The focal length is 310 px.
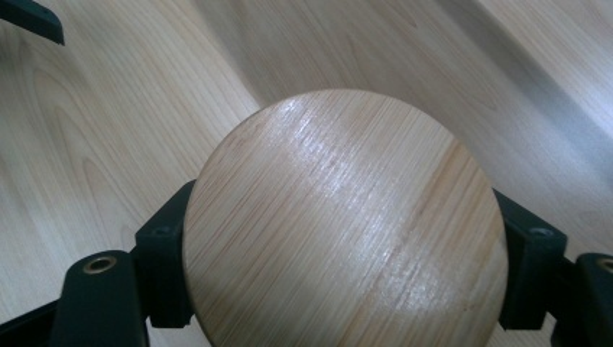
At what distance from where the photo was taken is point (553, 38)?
28.4 centimetres

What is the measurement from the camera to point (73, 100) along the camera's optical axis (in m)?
0.242

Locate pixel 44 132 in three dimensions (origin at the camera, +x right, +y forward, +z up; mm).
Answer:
(-196, 233, 32)

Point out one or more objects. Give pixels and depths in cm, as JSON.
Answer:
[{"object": "round wooden lid", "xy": [344, 223], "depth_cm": 7.1}]

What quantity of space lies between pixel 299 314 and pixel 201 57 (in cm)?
24.6

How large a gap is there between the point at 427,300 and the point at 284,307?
3.1cm

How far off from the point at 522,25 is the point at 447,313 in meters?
0.324

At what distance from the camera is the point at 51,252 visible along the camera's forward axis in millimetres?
211

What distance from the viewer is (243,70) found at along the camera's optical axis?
0.257m

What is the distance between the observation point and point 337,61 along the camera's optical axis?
0.265 meters

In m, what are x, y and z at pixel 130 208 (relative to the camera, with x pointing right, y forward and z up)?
(-0.124, 0.222, -0.024)

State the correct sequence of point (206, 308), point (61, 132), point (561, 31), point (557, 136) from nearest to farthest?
point (206, 308), point (61, 132), point (557, 136), point (561, 31)

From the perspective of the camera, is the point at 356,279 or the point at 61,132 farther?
the point at 61,132

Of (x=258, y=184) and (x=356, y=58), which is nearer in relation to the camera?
(x=258, y=184)

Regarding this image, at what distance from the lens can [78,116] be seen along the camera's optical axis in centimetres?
23.8

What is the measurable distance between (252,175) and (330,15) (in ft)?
0.823

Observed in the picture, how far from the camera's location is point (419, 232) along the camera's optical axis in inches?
2.80

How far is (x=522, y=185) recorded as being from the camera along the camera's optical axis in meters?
0.242
